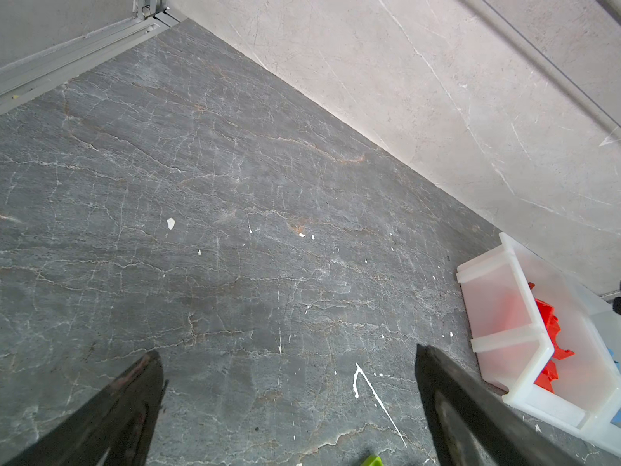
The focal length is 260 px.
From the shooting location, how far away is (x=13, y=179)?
170mm

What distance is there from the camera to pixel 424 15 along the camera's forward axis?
379mm

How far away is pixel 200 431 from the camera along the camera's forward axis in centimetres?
16.3

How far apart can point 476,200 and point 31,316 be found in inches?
27.01

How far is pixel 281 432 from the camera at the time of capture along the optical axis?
0.187m

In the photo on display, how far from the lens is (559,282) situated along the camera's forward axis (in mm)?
382

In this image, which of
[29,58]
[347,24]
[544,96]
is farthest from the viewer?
[544,96]

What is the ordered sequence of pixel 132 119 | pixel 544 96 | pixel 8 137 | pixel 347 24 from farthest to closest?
pixel 544 96, pixel 347 24, pixel 132 119, pixel 8 137

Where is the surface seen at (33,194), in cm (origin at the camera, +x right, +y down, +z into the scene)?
(-19.8, -2.6, 17.2)

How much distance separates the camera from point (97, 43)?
32.8cm

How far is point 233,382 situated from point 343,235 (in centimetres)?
19.1

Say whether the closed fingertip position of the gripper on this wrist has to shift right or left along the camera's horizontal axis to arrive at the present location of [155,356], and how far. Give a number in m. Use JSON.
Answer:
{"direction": "left", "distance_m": 0.051}

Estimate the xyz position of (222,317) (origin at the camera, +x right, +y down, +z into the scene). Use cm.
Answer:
(-6.9, 6.1, 20.2)

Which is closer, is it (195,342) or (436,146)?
(195,342)

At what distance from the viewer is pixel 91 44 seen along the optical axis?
0.323 meters

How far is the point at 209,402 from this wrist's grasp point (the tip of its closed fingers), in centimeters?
11.3

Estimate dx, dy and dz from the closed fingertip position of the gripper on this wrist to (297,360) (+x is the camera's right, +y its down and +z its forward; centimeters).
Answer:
(-0.4, 5.0, 12.1)

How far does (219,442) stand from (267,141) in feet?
0.944

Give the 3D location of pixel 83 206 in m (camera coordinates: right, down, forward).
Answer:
(-0.172, -0.019, 0.186)

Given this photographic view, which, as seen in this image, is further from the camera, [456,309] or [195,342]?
[456,309]

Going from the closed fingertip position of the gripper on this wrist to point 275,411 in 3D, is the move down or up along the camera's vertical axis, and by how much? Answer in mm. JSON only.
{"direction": "down", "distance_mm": 72}

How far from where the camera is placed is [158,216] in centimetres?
21.3

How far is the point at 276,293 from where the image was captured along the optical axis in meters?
0.236

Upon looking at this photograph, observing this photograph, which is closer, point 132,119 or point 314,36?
point 132,119

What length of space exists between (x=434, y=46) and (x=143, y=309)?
0.497 m

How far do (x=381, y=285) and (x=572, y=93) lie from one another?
43.2cm

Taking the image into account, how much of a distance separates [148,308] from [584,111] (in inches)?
25.72
